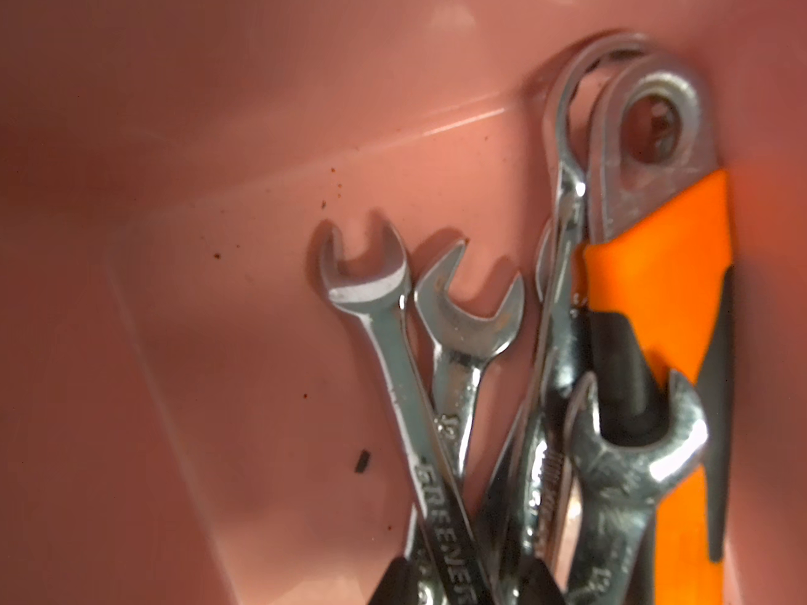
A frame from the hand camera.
Query: Right or left: which way to slide the gripper toward the lettered wrench located at (401, 377)? Tell me briefly.
Result: I'd say left.
Query: How much up-down offset separates the lettered wrench located at (401, 377) from the TCP's approach line in the tool frame? A rough figure will do. Tell me briefly.
Result: Should be 3 cm up.
Query: How far away along the pointing direction is the lettered wrench located at (401, 377) from the gripper fingertips? A rough figure will do. Tell me briefly.
Result: 2 cm in the pointing direction.
